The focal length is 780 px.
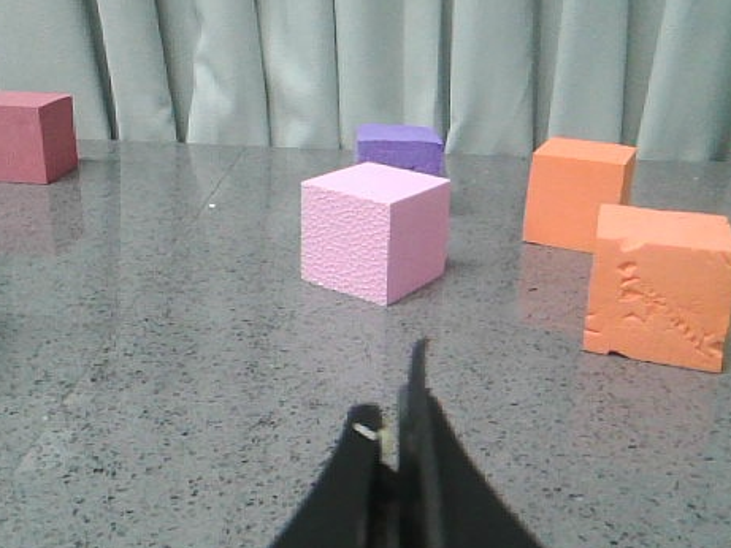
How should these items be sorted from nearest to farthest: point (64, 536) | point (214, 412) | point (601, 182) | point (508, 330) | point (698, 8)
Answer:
1. point (64, 536)
2. point (214, 412)
3. point (508, 330)
4. point (601, 182)
5. point (698, 8)

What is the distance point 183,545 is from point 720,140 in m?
0.69

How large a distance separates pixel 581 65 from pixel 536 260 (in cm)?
31.3

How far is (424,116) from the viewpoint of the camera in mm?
754

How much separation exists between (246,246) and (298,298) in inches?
3.52

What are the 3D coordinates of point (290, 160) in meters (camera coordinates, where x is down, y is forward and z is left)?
(-0.104, 0.715, 0.068)

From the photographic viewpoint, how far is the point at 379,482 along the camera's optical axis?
0.09 metres

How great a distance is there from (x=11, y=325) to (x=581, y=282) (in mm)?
310

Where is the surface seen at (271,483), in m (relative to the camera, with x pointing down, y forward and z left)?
(0.074, 0.279, 0.033)

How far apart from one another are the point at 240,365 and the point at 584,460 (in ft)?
0.51

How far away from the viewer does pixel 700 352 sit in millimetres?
362

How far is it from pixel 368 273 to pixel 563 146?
185mm

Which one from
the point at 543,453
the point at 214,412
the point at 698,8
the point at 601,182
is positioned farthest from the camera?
the point at 698,8

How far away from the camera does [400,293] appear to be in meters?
0.43

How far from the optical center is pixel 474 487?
88mm

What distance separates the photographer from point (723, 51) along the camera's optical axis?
0.72 meters

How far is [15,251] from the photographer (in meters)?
0.48

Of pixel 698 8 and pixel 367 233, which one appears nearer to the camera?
pixel 367 233

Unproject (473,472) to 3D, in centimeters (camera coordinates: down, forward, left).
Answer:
(2.3, 9.1, -1.2)

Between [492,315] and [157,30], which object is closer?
[492,315]

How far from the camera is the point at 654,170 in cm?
72.3

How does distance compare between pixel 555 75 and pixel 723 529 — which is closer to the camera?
pixel 723 529

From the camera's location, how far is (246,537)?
25.4 cm
